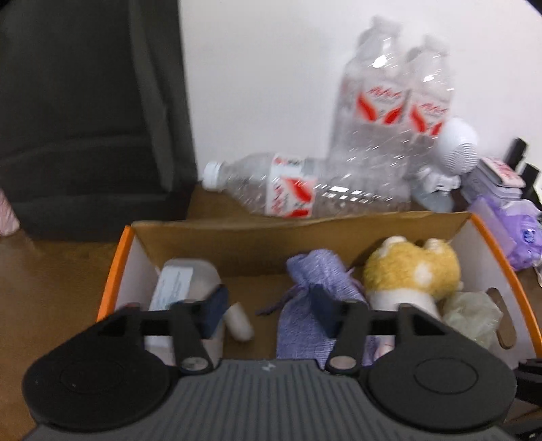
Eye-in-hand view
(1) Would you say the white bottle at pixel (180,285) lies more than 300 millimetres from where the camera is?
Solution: no
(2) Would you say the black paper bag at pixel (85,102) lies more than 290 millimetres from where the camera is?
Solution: no
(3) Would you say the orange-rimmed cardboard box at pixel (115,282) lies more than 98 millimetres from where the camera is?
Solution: yes
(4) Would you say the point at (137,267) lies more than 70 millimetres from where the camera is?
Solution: yes
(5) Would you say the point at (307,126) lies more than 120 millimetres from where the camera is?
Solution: yes
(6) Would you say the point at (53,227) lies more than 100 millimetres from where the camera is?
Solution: yes
